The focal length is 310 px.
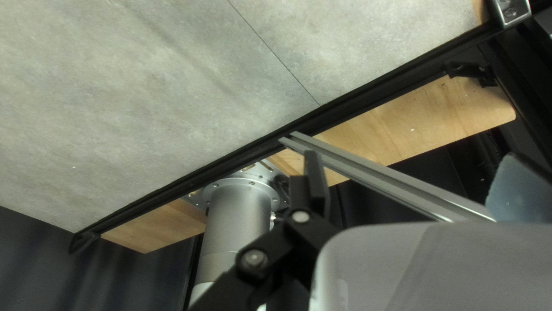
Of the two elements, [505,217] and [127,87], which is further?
[127,87]

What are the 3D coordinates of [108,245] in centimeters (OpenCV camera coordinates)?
(-42.6, 22.4, 79.7)

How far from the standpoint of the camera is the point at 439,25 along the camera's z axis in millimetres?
270

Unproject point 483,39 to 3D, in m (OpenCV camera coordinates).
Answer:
(0.176, -0.100, 0.260)

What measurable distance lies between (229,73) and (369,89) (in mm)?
147

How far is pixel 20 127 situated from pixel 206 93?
0.265 meters

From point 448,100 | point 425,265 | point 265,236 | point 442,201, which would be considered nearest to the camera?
point 425,265

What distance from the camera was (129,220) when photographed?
554 millimetres

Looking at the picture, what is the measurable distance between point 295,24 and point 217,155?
21.7cm

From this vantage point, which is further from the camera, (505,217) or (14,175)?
(14,175)

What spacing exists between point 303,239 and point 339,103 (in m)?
0.266

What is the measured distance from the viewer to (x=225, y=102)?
35.4 centimetres

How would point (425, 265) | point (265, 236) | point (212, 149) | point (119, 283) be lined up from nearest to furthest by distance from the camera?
point (425, 265) < point (265, 236) < point (212, 149) < point (119, 283)

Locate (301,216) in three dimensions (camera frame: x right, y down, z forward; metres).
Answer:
(0.010, 0.021, 0.112)

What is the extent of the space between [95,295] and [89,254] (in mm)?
97

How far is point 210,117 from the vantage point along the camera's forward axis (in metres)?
0.376

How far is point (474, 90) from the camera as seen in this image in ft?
1.054

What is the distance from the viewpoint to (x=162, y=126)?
392 millimetres

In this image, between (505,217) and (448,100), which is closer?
(505,217)

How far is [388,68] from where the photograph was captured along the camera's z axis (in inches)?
12.13

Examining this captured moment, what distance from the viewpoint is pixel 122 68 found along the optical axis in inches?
12.80

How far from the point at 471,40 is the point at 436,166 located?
32.1 centimetres

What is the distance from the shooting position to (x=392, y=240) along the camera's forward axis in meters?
0.079
